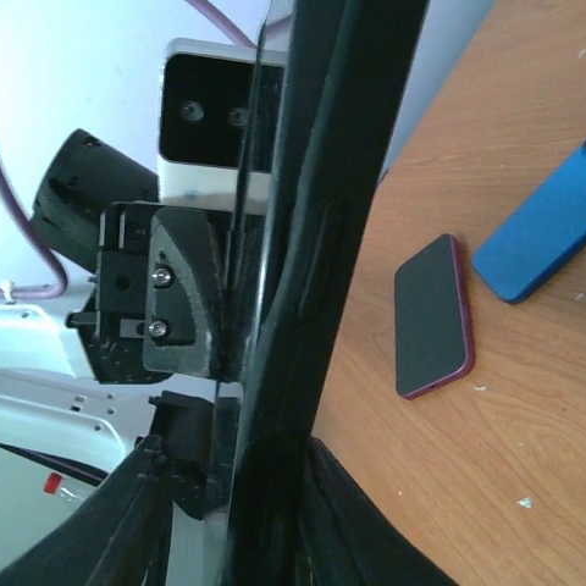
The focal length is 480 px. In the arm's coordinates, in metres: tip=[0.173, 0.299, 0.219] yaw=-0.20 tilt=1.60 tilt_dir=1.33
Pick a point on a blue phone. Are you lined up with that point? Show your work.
Blue phone: at (573, 206)
Spot straight below the gripper: right of the image
Error right in the image ≈ 0.115 m, ignoring height (the point only appears left of the landing spot because of the viewpoint)
Error up in the image ≈ 0.242 m
Image right, in the arm's axes = (cos(yaw), sin(yaw)) = (cos(-0.20), sin(-0.20)) = (0.980, -0.199)
Image up, in the arm's axes = (-sin(yaw), cos(yaw)) = (0.199, 0.980)
Move = error right · image right + error up · image up = 0.115 · (0.980, -0.199) + 0.242 · (0.199, 0.980) = (0.161, 0.214) m
Target = tip + move = (0.173, 0.299) + (0.161, 0.214) = (0.334, 0.513) m
Length of the move = √(0.161² + 0.214²) = 0.268 m
Lined up (within 0.02 m)? 0.268 ≥ 0.02, so no
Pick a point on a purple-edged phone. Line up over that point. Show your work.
Purple-edged phone: at (435, 342)
Spot straight below the gripper: right of the image
Error right in the image ≈ -0.015 m
Error up in the image ≈ 0.252 m
Image right, in the arm's axes = (cos(yaw), sin(yaw)) = (cos(-0.20), sin(-0.20)) = (0.980, -0.199)
Image up, in the arm's axes = (-sin(yaw), cos(yaw)) = (0.199, 0.980)
Move = error right · image right + error up · image up = -0.015 · (0.980, -0.199) + 0.252 · (0.199, 0.980) = (0.035, 0.250) m
Target = tip + move = (0.173, 0.299) + (0.035, 0.250) = (0.208, 0.549) m
Length of the move = √(0.035² + 0.250²) = 0.252 m
Lined up before moving (within 0.02 m)? 0.252 ≥ 0.02, so no
